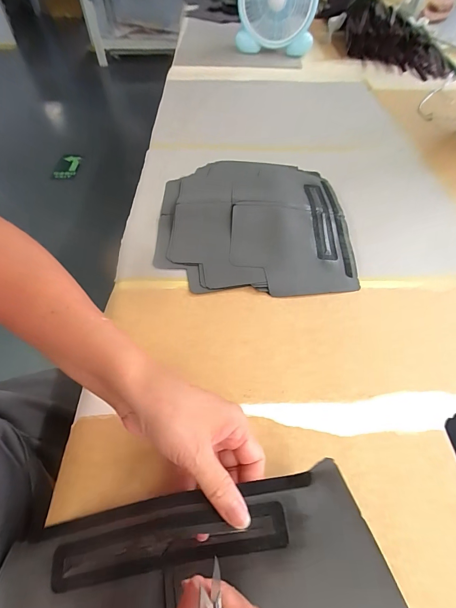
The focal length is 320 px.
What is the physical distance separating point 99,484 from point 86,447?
37 mm

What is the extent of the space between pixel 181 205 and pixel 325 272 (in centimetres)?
23.1

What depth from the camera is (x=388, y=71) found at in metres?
0.84

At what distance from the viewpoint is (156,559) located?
0.24 meters

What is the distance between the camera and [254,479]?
25.0 centimetres

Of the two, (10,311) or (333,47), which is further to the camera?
(333,47)

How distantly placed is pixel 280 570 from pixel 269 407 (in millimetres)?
127

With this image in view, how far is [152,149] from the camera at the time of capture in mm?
632

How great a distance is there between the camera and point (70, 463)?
0.931 ft

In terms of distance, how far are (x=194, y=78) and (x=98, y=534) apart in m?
0.99

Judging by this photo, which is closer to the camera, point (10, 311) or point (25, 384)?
point (10, 311)

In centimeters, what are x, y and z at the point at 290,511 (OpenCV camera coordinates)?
(4.6, 15.2, 23.3)

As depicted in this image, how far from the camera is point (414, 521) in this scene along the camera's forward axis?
0.26 meters

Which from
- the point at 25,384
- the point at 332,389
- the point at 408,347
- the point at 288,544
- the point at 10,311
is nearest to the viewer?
the point at 288,544

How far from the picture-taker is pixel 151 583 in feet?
0.76

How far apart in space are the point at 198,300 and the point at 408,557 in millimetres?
308

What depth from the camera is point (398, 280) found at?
0.42 meters

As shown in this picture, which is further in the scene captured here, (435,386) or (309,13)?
(309,13)

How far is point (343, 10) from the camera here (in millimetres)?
877

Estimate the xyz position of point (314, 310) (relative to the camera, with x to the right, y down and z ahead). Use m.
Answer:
(0.106, 0.008, 0.389)

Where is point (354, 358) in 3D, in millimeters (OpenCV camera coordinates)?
(140, 60, 352)

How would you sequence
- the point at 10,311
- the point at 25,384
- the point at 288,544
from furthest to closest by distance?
1. the point at 25,384
2. the point at 10,311
3. the point at 288,544

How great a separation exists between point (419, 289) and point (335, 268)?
4.23 inches
